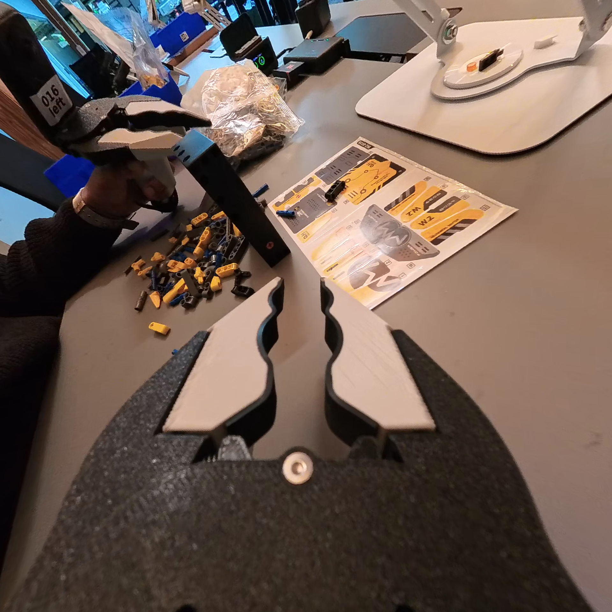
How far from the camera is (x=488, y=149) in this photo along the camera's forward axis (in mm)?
200

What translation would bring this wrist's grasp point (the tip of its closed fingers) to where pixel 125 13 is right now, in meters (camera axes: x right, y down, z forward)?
(-0.302, -0.474, 0.277)

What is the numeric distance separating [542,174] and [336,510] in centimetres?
23.8

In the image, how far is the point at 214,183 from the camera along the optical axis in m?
0.172

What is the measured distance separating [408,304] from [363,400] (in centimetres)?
11.3

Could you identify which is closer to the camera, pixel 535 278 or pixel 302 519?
pixel 302 519

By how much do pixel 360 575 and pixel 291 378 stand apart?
0.137 metres

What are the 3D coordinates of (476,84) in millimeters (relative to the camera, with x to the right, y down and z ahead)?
(156, -202, 235)

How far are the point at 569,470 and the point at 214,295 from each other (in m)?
0.260

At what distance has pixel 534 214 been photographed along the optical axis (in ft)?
0.536

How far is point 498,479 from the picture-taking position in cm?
5.4

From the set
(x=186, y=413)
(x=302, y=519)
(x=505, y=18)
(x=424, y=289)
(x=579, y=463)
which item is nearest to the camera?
(x=302, y=519)

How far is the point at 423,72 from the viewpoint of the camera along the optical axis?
294mm

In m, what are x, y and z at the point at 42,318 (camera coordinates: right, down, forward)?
(-0.371, 0.018, 0.361)

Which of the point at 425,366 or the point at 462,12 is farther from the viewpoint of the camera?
the point at 462,12

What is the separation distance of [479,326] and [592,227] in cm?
8.6

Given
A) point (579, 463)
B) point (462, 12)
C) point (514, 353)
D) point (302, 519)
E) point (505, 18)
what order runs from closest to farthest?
1. point (302, 519)
2. point (579, 463)
3. point (514, 353)
4. point (505, 18)
5. point (462, 12)

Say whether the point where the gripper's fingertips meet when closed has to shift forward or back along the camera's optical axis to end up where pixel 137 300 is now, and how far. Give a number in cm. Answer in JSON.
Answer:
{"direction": "forward", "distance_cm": 14.3}

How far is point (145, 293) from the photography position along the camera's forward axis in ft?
0.993

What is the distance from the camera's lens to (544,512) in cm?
10.1

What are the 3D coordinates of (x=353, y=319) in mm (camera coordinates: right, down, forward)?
(19, 5, 102)

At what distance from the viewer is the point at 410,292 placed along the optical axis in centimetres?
17.1

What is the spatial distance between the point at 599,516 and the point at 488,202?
17.5cm

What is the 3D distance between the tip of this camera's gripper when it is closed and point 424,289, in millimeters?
80

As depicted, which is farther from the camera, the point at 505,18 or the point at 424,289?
the point at 505,18

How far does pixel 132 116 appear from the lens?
10.80 inches

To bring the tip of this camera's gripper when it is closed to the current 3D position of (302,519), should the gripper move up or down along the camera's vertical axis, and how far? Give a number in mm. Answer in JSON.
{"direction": "down", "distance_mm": 52}
